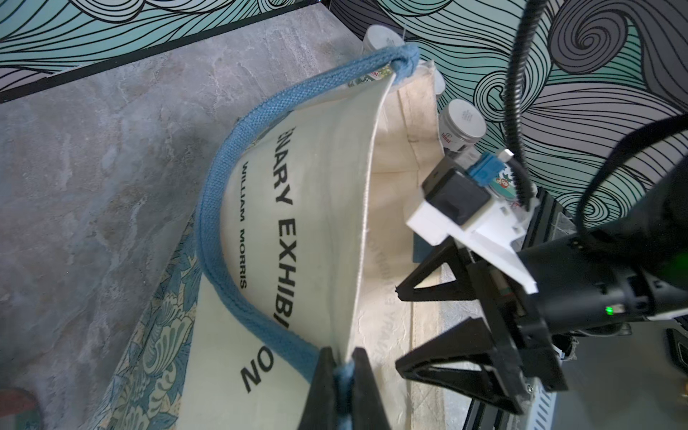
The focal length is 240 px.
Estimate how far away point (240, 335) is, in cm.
13.5
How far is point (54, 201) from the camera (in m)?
0.277
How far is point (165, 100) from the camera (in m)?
0.368
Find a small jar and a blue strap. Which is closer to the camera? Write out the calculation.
Small jar: pixel (462, 121), depth ≈ 42.7 cm
Blue strap: pixel (261, 114), depth ≈ 17.4 cm
Comparison: 17.4 < 42.7
Closer: blue strap
